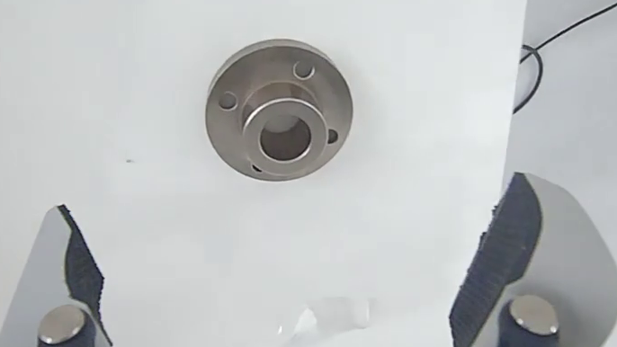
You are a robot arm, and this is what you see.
object width the grey steel flange (centimetres)	5.3
viewer distance to the grey steel flange (centimetres)	14.5
